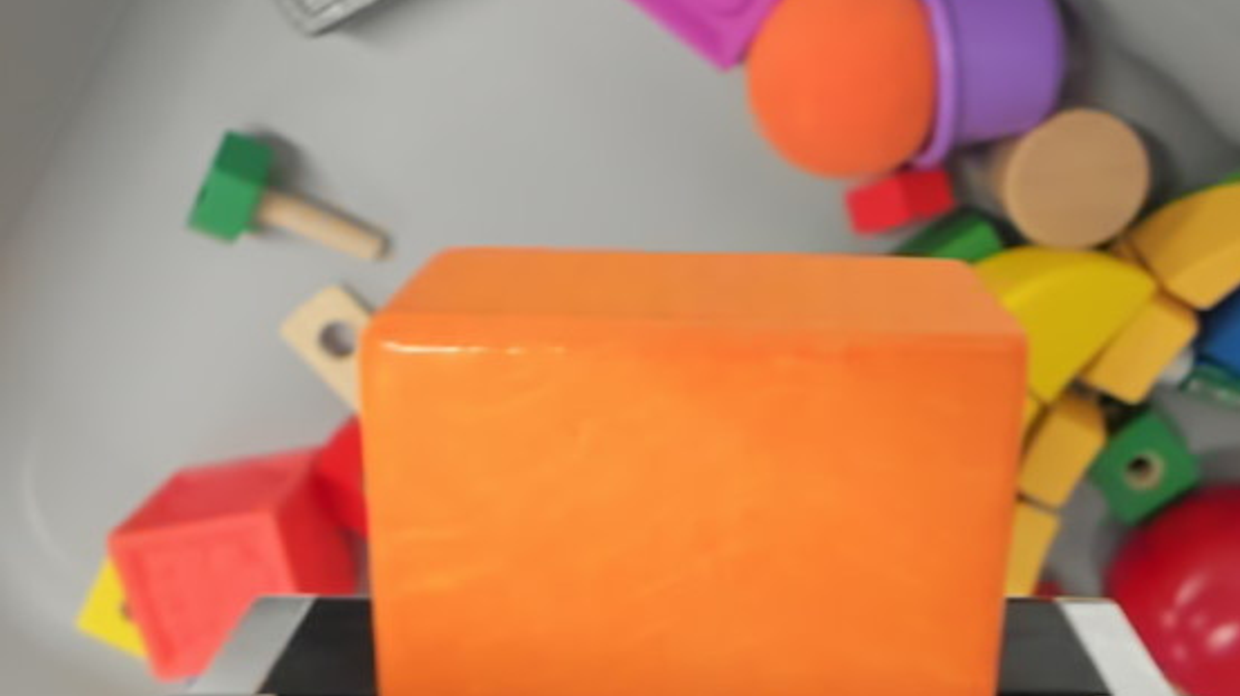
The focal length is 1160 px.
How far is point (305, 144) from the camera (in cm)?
38.9
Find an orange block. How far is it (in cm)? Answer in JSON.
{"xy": [694, 495], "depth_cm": 8.2}
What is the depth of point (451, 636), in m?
0.085
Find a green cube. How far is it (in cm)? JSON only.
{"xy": [1147, 468], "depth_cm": 38.9}
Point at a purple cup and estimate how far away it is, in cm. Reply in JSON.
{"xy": [997, 25], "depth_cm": 31.0}
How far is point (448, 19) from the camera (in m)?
0.378
